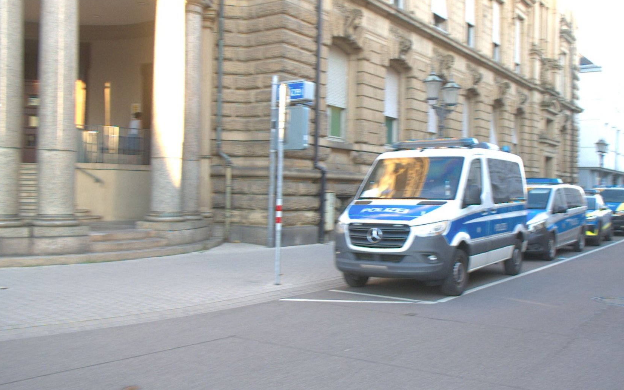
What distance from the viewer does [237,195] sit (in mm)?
16774

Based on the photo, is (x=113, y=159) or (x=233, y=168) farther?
(x=113, y=159)

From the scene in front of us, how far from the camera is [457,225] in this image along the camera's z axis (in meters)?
9.08

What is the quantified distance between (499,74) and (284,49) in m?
17.6

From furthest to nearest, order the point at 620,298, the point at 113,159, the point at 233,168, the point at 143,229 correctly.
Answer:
the point at 113,159
the point at 233,168
the point at 143,229
the point at 620,298

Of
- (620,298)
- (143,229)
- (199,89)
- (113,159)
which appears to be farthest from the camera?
(113,159)

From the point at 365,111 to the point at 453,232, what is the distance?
11.2 metres

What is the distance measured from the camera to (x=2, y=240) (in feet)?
36.6

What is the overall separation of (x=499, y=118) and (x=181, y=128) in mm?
21359

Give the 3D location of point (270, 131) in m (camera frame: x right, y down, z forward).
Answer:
(-1.10, -1.62, 16.39)

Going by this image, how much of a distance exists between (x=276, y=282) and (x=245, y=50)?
8.33m

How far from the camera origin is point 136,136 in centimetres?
1870

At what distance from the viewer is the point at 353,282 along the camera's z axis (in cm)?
1004

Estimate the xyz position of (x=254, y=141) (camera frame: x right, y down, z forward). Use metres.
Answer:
(-1.54, -1.39, 16.56)

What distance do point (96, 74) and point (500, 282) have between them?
15157mm

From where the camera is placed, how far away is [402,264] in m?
8.82

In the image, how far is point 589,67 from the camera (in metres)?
50.1

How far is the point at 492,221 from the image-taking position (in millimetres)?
10383

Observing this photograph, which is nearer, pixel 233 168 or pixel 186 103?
pixel 186 103

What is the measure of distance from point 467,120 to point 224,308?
72.4 ft

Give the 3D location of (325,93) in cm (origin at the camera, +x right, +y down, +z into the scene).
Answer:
(40, -285, 1786)

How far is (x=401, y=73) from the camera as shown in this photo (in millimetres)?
22633

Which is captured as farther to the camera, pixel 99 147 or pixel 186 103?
pixel 99 147
